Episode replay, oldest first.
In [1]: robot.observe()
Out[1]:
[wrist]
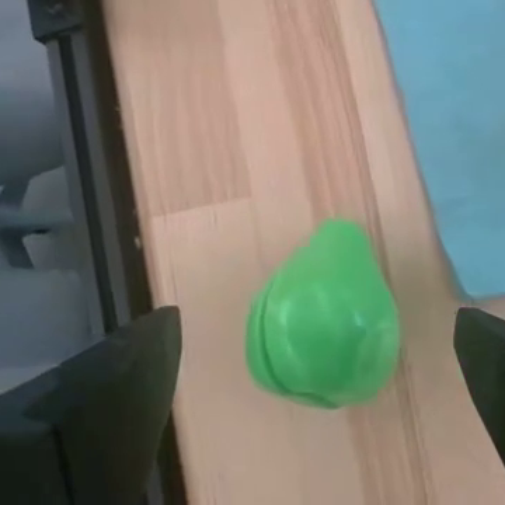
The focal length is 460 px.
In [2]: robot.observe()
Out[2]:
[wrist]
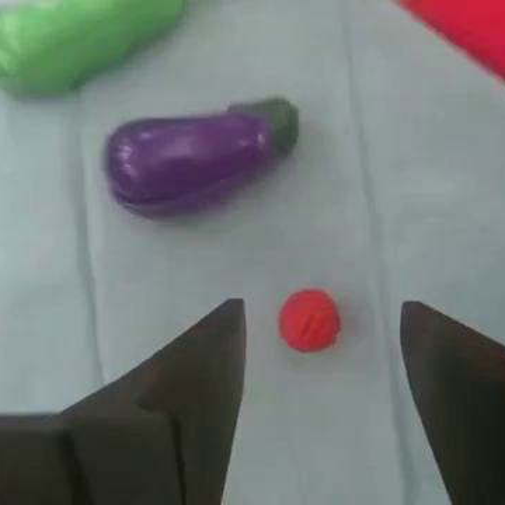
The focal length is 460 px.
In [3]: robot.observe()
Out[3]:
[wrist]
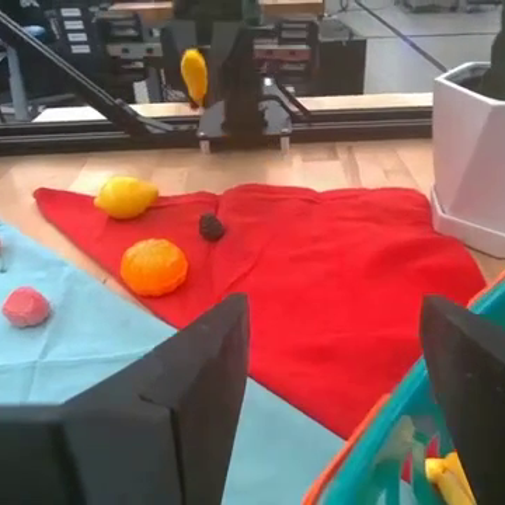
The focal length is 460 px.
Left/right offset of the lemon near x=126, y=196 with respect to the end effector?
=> Maybe 17.2cm left.
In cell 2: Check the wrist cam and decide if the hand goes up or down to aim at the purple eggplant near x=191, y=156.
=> It's up.
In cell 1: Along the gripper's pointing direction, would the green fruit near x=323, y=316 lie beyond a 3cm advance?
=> No
